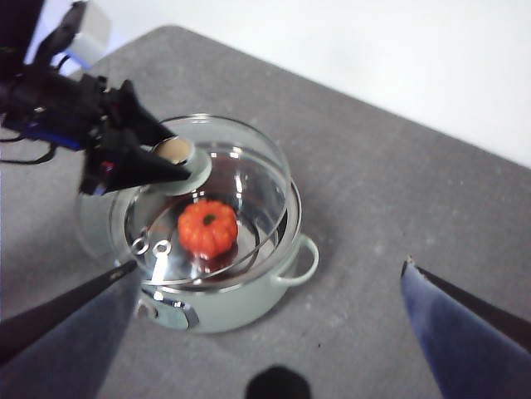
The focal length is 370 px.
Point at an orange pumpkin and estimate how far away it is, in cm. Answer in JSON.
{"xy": [207, 226], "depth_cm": 48.6}
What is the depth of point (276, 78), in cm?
87.1
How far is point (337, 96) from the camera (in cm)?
83.9
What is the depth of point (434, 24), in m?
0.65
